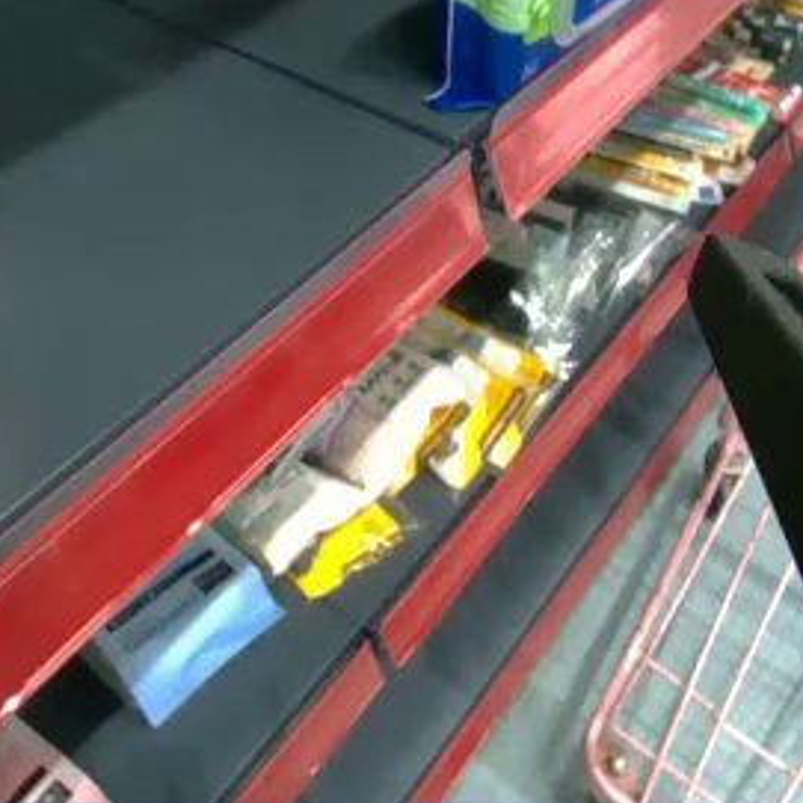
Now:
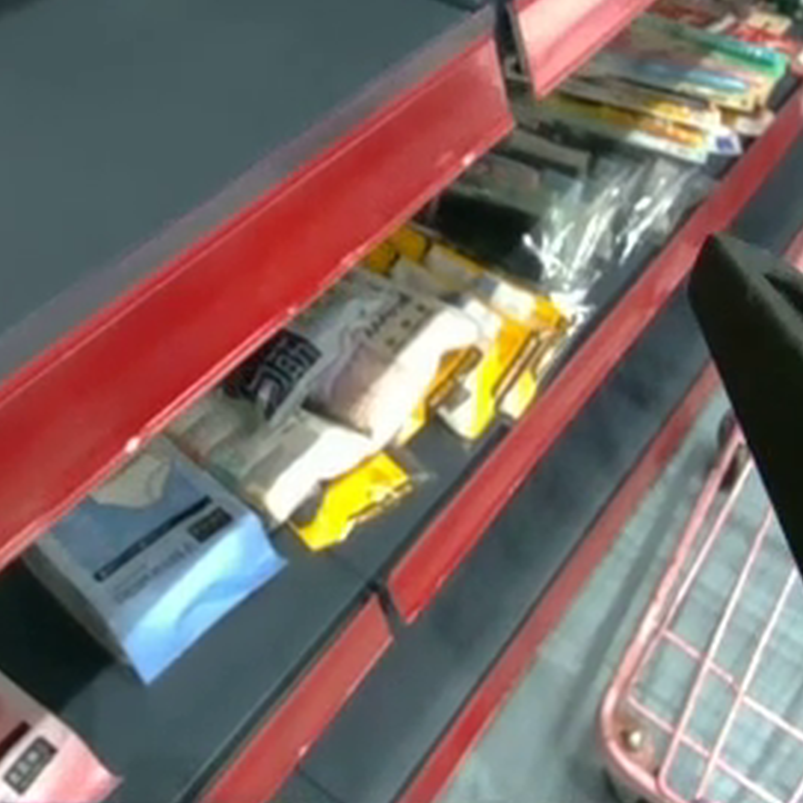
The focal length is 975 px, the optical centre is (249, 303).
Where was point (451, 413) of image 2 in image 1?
[441, 465]
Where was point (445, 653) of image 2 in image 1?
[437, 684]
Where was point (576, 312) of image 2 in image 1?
[560, 368]
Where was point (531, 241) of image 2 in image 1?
[519, 296]
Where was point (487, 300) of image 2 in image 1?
[475, 357]
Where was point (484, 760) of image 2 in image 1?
[476, 783]
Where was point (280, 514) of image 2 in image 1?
[278, 565]
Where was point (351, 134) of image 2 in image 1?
[341, 278]
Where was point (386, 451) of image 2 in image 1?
[379, 503]
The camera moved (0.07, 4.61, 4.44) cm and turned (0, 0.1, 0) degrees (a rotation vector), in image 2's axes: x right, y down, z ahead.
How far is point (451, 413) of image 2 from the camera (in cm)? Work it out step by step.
In image 1: (441, 465)
Lens distortion: small
Without the rotation = (441, 465) rotated by (0, -0.1, 0) degrees = (439, 465)
Disparity in y = 465 - 413 = 52 px
Pixels from centre = 465 - 303 = 162 px
Depth = (focal length * move down - pixels from centre * move ahead) / disparity = (975 * 4.61 - 162 * 4.44) / 52 = (4494.75 - 719.28) / 52 = 3775.47 / 52 = 72.6 cm
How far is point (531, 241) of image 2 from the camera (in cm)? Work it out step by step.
In image 1: (519, 296)
Lens distortion: small
Without the rotation = (519, 296) rotated by (0, -0.1, 0) degrees = (517, 296)
Disparity in y = 296 - 241 = 55 px
Pixels from centre = 296 - 303 = -7 px
Depth = (focal length * move down - pixels from centre * move ahead) / disparity = (975 * 4.61 - (-7) * 4.44) / 55 = (4494.75 - (-31.08)) / 55 = 4525.83 / 55 = 82.3 cm
